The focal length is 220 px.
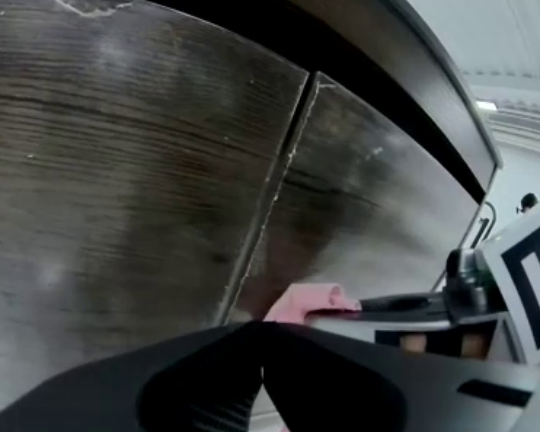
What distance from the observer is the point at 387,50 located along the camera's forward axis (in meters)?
0.12

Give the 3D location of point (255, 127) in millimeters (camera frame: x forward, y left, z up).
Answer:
(117, 8, 49)

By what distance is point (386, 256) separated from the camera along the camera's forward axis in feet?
0.72

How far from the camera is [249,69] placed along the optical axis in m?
0.10

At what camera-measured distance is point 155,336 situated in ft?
0.48

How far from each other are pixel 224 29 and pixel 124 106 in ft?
0.20

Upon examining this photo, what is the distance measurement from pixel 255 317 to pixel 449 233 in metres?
0.29

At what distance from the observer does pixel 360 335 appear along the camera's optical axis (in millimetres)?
125

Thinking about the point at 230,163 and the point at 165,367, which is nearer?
the point at 165,367

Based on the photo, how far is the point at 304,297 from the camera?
165 millimetres

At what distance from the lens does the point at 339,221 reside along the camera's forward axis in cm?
17.1

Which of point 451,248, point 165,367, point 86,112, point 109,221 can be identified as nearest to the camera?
point 165,367

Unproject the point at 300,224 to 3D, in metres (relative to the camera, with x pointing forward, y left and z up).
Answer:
(0.157, -0.022, -0.006)

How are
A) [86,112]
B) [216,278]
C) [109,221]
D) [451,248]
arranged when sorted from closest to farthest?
[86,112] → [109,221] → [216,278] → [451,248]

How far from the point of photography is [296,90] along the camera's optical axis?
11.7cm

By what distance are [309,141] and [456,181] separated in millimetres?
224

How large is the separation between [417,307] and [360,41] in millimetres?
182

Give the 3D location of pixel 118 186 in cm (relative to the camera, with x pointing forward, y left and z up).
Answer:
(9.9, 7.8, 1.5)

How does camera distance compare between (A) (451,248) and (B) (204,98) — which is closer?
(B) (204,98)

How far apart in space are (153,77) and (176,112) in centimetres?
2.0

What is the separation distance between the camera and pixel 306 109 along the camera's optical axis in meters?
0.12

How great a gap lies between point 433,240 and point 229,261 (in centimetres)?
26.5

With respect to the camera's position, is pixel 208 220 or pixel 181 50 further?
pixel 208 220
